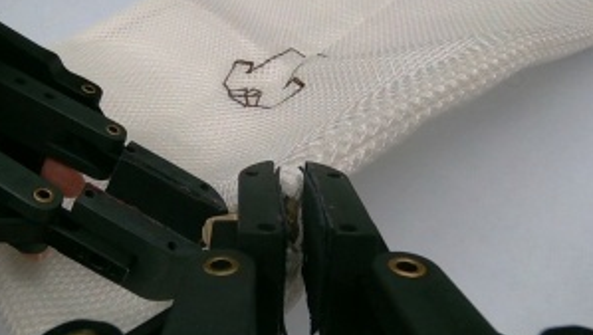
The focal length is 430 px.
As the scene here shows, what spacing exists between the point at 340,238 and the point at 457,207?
0.148 m

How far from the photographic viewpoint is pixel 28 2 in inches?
13.76

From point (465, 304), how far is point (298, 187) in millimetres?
52

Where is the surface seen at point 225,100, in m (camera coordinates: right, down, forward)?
(-0.043, -0.040, 0.257)

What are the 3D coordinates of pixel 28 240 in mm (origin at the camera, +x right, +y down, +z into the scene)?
(-72, 20, 108)

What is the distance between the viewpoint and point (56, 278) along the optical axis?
0.158m

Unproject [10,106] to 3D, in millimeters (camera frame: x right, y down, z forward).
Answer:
(-97, -21, 137)

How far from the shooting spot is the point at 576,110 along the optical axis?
0.257 metres

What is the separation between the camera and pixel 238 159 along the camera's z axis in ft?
0.729

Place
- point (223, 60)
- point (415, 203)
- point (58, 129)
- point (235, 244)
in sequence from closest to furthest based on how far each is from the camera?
point (235, 244) < point (58, 129) < point (415, 203) < point (223, 60)

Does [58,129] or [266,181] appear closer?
[266,181]

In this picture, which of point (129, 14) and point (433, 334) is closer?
point (433, 334)

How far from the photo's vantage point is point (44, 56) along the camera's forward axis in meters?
0.148

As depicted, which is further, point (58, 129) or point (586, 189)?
point (586, 189)

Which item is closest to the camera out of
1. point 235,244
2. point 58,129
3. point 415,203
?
point 235,244

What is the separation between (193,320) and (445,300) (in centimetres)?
3.5

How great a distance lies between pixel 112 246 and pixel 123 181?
3.3 cm

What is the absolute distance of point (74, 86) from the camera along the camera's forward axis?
0.153 meters

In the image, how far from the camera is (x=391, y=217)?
0.202 m

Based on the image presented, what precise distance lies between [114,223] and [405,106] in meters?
0.104

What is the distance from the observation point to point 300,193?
0.351 feet

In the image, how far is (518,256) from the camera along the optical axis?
0.190 meters

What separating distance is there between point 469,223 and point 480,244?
0.012m
